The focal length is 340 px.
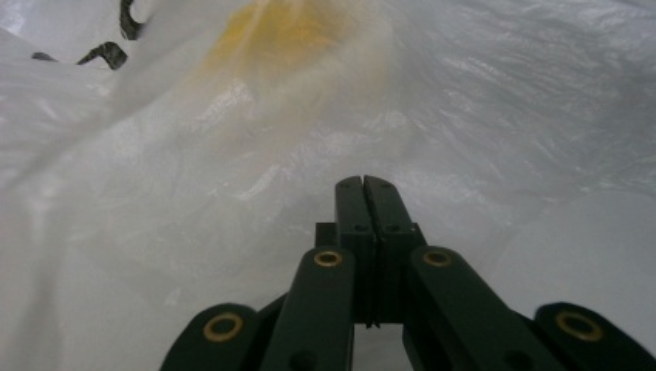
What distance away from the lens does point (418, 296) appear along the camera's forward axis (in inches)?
2.71

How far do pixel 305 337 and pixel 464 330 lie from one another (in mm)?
25

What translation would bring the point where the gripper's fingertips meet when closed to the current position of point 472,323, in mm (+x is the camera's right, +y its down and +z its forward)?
(14, 15, -59)

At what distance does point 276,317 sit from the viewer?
6.6 cm

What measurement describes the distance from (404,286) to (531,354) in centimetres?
3.2

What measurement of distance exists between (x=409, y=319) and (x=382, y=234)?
20 millimetres

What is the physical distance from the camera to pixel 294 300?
6.2 centimetres

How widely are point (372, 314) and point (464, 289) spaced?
27 millimetres

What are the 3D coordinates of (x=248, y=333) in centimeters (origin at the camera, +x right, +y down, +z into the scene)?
(-1.4, 2.5, 5.7)

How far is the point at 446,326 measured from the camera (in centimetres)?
5.6

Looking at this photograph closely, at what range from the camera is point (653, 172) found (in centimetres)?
13.3

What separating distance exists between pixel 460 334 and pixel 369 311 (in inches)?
1.26

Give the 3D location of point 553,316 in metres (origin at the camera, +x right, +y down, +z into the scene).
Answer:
(0.040, 0.023, 0.059)

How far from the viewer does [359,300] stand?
8.0 cm

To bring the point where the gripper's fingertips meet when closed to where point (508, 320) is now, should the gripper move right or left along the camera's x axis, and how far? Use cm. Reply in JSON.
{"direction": "right", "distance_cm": 2.0}

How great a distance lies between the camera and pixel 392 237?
0.080 m

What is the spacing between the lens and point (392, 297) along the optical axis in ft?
0.265

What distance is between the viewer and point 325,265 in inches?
2.84

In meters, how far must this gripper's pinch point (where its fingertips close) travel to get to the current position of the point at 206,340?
0.068

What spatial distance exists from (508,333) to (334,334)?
2.7 centimetres

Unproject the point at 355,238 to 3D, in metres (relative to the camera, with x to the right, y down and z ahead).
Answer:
(0.006, 0.013, 0.081)
